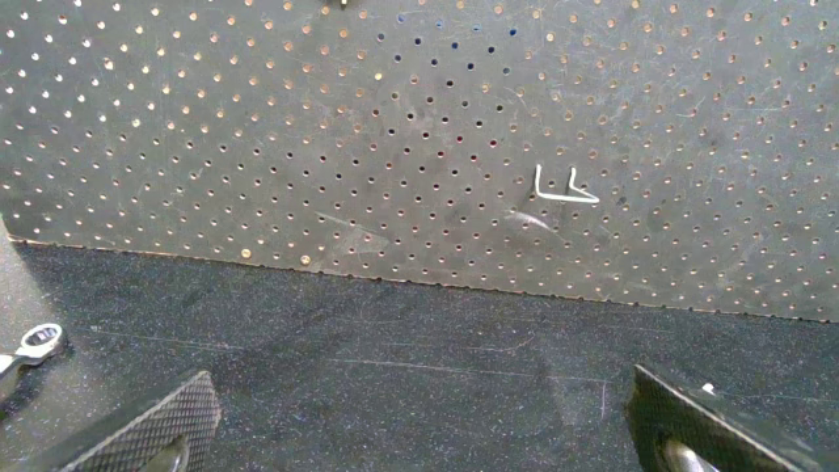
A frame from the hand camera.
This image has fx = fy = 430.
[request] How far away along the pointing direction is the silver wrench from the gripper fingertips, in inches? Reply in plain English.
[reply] I'd say 5.2 in.
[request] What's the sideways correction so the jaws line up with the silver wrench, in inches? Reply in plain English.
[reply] 10.0 in left to line up with the silver wrench.
